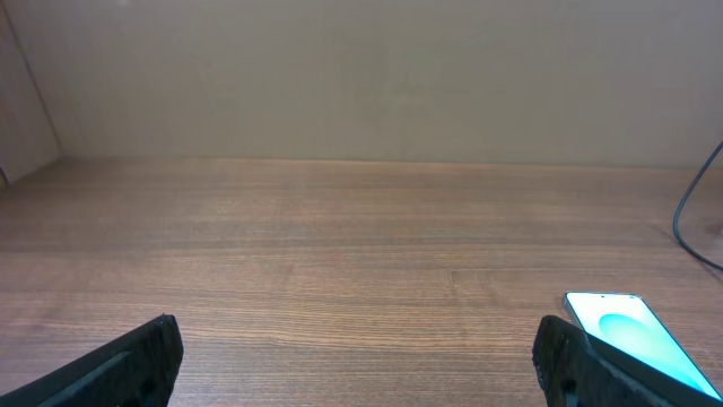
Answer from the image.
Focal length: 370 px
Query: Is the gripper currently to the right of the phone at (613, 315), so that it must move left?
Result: no
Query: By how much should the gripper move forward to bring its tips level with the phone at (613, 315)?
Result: 17.4 cm
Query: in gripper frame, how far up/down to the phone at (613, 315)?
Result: 15.6 cm down
